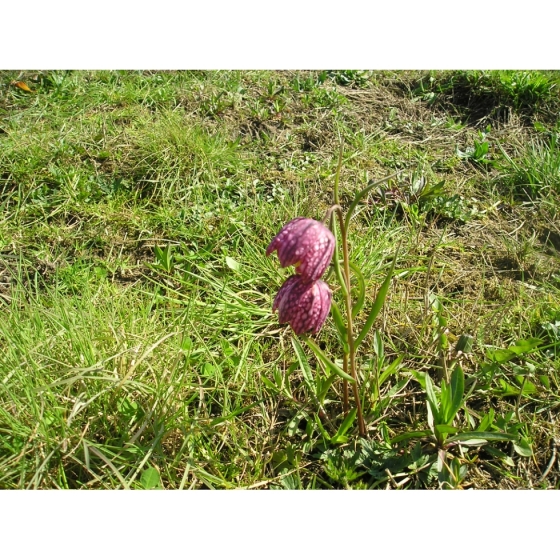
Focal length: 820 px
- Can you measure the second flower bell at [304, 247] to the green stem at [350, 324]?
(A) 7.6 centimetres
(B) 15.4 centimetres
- A
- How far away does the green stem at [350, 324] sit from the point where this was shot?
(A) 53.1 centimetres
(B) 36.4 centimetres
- A
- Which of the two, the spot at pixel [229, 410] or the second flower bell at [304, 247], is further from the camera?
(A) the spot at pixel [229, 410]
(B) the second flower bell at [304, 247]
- A
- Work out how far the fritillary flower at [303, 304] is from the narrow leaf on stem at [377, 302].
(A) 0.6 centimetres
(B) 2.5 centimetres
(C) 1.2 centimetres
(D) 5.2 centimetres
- D
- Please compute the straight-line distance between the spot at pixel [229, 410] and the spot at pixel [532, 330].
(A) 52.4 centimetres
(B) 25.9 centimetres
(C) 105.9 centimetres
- B
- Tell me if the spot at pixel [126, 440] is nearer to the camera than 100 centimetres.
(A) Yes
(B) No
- A
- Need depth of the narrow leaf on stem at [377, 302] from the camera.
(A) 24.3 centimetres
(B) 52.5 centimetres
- B
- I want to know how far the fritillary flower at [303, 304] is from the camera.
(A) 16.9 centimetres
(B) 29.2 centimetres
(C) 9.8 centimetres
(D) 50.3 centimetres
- D
